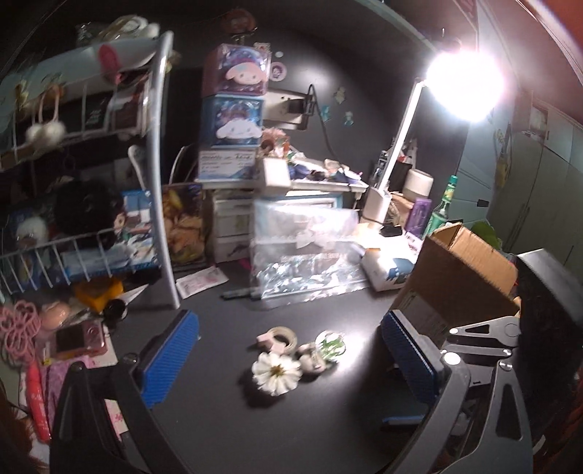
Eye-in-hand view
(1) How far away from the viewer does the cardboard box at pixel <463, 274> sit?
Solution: It's roughly 19.1cm from the lens.
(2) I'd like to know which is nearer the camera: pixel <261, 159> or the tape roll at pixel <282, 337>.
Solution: That would be the tape roll at pixel <282, 337>.
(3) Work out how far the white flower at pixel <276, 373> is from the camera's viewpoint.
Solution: Depth: 22.2cm.
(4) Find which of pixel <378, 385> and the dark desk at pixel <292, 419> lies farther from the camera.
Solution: Pixel <378, 385>, by depth.
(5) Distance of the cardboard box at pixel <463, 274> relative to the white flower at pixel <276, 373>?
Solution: Straight line: 23.7cm.
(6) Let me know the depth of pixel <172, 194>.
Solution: The depth is 29.8cm.
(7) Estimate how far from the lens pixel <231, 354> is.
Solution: Roughly 25.5cm from the viewpoint.
